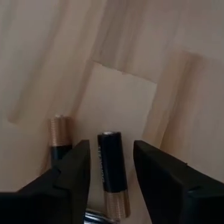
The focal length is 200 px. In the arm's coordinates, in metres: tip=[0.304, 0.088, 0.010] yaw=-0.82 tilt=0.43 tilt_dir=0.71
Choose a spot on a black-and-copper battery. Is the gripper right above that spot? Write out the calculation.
Black-and-copper battery: at (112, 174)
Spot straight below the gripper: (111, 148)
Offset right in the picture ≈ 0.001 m
Offset up in the picture ≈ -0.015 m
Picture right, in the arm's axes = (cos(yaw), sin(yaw)) = (cos(-0.82), sin(-0.82)) = (0.682, -0.731)
Picture up, in the arm's axes = (-sin(yaw), cos(yaw)) = (0.731, 0.682)
Move = offset right × picture right + offset up × picture up = 0.001 × (0.682, -0.731) + (-0.015) × (0.731, 0.682) = (-0.010, -0.011) m
New position = tip + move = (0.304, 0.088) + (-0.010, -0.011) = (0.294, 0.077) m
Length of the move = √((-0.010)² + (-0.011)²) = 0.015 m
Lined up (within 0.02 m)? 0.015 < 0.02, so yes
